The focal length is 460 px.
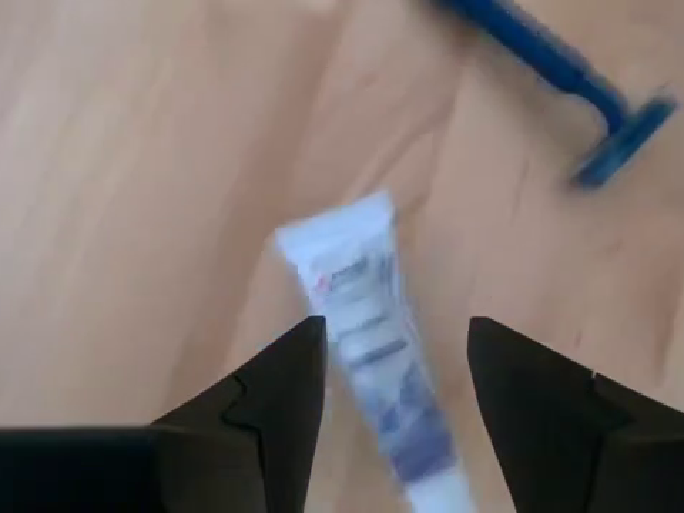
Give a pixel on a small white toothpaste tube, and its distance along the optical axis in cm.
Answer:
[376, 362], 13.6 cm

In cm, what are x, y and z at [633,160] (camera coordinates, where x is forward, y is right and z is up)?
(15.5, 10.1, 3.3)

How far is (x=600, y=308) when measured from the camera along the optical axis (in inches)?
5.81

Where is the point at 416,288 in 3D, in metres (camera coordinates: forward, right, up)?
(0.147, 0.024, -0.010)

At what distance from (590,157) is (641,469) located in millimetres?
121

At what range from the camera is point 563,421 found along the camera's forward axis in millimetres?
64

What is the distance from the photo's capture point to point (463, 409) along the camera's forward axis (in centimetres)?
14.2

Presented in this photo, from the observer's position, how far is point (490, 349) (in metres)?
0.09

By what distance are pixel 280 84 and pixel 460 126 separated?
0.06 metres

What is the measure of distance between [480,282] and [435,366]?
0.101 feet

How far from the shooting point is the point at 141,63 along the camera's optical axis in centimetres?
15.6

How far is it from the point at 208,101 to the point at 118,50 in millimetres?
35

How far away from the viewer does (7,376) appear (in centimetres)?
14.0

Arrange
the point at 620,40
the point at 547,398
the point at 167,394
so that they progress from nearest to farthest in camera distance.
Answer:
the point at 547,398 < the point at 167,394 < the point at 620,40

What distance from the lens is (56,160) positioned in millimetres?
150

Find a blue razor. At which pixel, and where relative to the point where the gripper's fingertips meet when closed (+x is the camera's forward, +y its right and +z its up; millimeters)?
[557, 79], offset (35, 54, 76)

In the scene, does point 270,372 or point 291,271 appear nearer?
point 270,372

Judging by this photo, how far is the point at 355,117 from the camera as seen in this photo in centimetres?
15.5

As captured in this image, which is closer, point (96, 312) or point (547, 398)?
point (547, 398)
